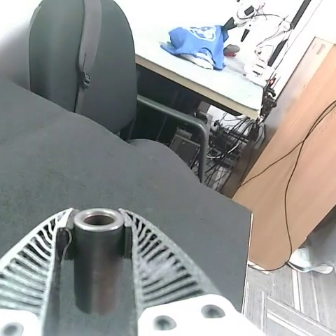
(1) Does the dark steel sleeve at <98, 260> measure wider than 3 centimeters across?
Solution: No
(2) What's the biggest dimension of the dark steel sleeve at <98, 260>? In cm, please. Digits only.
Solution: 4
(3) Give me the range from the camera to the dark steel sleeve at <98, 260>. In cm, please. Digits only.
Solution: 12
